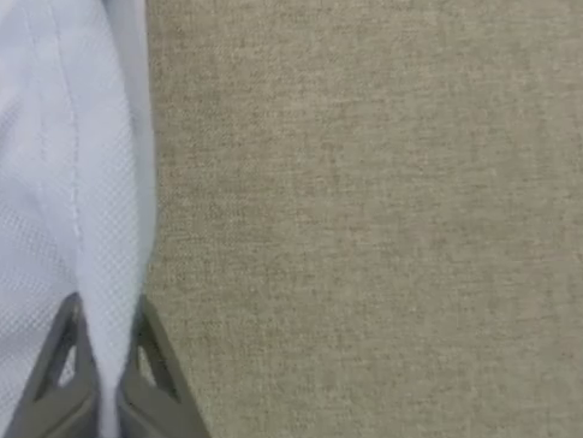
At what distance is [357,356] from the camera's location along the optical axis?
0.570ft

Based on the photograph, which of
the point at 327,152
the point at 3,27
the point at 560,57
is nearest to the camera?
the point at 3,27

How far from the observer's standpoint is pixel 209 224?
16.9 cm

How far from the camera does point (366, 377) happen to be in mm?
173

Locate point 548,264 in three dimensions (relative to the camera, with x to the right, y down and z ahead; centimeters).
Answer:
(6.9, 1.3, 19.3)

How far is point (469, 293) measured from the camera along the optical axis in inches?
7.28

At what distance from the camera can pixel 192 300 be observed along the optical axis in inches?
6.47

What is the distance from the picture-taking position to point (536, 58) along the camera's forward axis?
0.206m

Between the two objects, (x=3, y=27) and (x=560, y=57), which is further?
(x=560, y=57)

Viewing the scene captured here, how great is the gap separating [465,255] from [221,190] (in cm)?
7.0

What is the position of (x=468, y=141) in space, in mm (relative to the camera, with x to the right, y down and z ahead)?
(49, -22, 194)

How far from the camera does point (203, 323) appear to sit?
0.539 feet

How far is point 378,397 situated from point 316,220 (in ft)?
0.166

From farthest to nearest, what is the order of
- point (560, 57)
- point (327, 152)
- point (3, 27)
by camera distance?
point (560, 57)
point (327, 152)
point (3, 27)

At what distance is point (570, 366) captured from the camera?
0.189 metres

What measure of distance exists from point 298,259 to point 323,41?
6.6 cm

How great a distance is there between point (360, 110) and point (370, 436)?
91 mm

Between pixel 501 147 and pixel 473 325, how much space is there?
52mm

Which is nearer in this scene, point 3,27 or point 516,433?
point 3,27

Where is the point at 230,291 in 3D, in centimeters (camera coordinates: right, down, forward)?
(-1.7, 2.0, 16.8)

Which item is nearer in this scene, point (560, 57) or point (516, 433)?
point (516, 433)

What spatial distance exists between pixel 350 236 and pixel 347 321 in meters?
0.024

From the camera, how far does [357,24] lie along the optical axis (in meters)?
0.192
